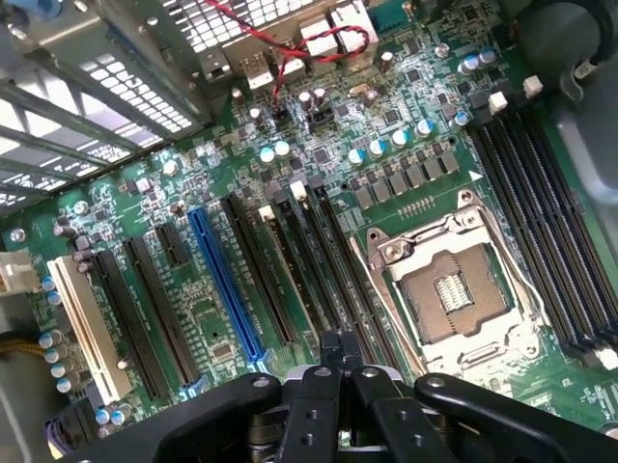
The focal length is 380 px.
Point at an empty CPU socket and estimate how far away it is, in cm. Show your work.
Location: (453, 294)
Opposite edges: (424, 224), (496, 358)
Apparent size = sqrt((496 - 424)**2 + (358 - 224)**2) = 152 px
Physical size ~ 8.6 cm
Distance from the camera = focal length * physical size / apparent size = 380 * 8.6 / 152 = 21.5 cm
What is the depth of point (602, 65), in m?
0.175
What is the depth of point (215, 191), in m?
0.220
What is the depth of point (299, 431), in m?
0.078
